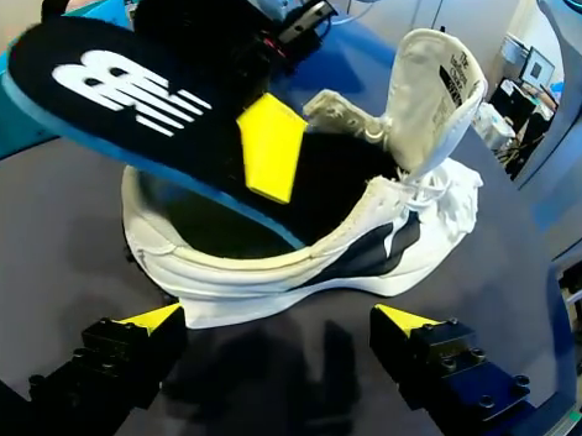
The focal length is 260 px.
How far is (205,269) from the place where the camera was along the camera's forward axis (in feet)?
0.36

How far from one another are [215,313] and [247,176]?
10.9 centimetres

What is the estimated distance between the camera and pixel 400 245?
6.11 inches

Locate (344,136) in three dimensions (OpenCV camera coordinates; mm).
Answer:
(32, -48, 149)

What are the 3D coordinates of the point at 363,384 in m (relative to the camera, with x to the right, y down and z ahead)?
(0.055, 0.123, 0.159)

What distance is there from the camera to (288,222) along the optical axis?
110 millimetres

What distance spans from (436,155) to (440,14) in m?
2.52

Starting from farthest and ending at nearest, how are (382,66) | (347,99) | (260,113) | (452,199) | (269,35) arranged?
(382,66), (347,99), (452,199), (269,35), (260,113)

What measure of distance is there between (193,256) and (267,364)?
10.5 centimetres

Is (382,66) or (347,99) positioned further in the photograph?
(382,66)

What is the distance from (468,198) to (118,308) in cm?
27.9

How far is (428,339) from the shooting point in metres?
0.07

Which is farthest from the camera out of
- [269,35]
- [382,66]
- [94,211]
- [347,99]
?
[382,66]

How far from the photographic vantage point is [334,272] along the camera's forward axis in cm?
14.0

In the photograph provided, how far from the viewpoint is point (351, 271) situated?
0.15 m

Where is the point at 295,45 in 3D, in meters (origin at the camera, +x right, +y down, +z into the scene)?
(0.004, -0.102, 0.130)

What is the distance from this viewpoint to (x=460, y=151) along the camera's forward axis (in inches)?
12.62

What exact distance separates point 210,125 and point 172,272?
0.07 m

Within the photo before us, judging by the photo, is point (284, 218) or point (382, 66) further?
point (382, 66)

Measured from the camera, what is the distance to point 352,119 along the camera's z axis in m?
0.14

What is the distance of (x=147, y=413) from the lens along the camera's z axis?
127 mm

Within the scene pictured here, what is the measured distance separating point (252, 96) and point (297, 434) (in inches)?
8.16

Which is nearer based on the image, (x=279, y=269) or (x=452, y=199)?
(x=279, y=269)
